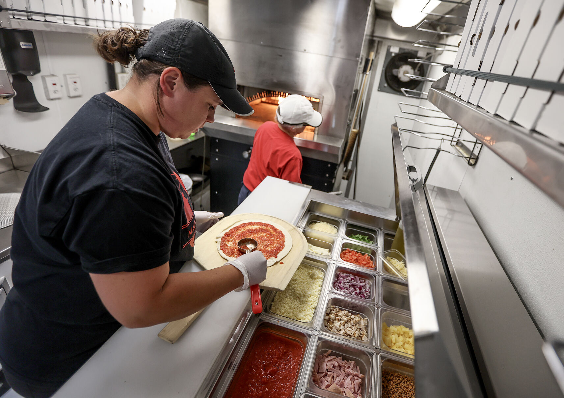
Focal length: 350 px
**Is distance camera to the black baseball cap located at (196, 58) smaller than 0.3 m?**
No.

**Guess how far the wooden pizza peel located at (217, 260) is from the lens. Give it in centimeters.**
Approximately 113 cm.

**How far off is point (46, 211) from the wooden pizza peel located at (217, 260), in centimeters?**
Approximately 54 cm.

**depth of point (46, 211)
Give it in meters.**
Approximately 0.68 m.

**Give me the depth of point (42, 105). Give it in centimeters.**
Approximately 168 cm.

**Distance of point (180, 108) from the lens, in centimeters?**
Approximately 78 cm.

